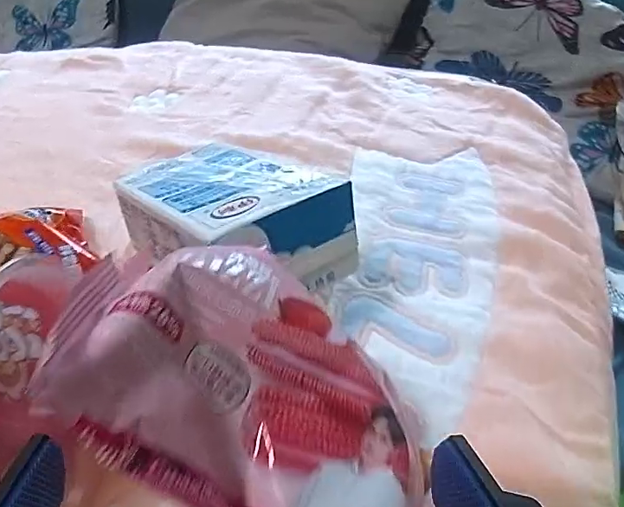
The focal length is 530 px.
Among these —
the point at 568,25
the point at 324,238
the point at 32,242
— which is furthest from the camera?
the point at 568,25

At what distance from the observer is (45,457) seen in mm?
94

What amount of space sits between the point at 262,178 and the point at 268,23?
0.927 m

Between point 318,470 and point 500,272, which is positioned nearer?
point 318,470

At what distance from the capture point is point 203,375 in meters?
0.125

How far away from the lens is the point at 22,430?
0.410ft

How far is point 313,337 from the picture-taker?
0.139 meters

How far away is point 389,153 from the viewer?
0.360 meters

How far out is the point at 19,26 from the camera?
1139 mm

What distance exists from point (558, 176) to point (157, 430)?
1.102ft

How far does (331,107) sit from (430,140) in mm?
83

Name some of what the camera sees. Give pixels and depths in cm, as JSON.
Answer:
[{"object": "pink wrapper", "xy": [244, 390], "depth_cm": 13.0}]

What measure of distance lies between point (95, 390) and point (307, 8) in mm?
1061

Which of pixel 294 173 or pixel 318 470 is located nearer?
pixel 318 470

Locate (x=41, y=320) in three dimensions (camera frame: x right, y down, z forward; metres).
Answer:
(-0.077, 0.018, 0.138)

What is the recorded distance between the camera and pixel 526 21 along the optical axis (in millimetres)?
946

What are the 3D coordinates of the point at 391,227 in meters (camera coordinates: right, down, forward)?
(0.045, -0.015, 0.296)

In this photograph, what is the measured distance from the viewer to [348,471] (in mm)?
129
